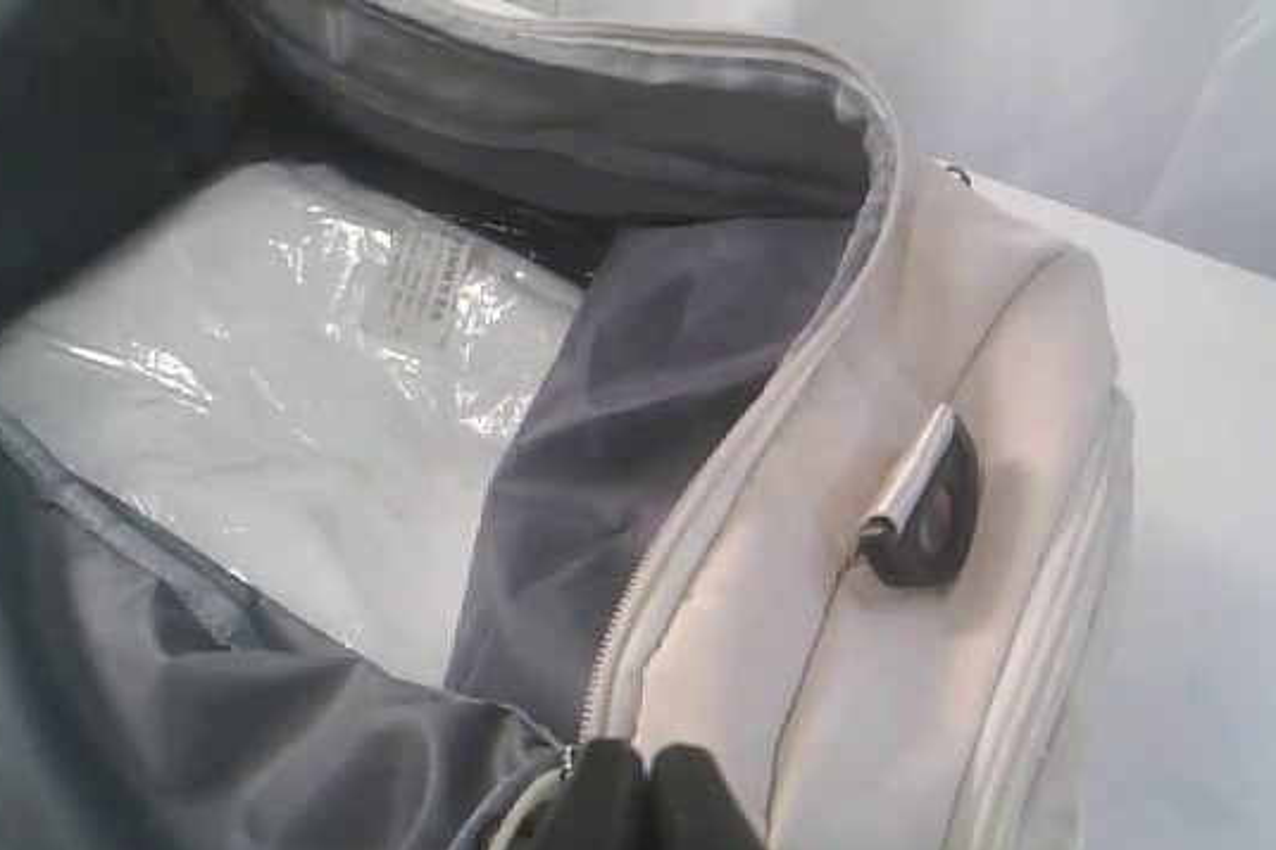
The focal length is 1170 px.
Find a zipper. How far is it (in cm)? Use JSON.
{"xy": [1043, 660], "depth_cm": 25.0}
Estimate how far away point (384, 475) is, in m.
0.477
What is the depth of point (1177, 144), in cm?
70.8
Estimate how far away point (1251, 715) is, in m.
0.468
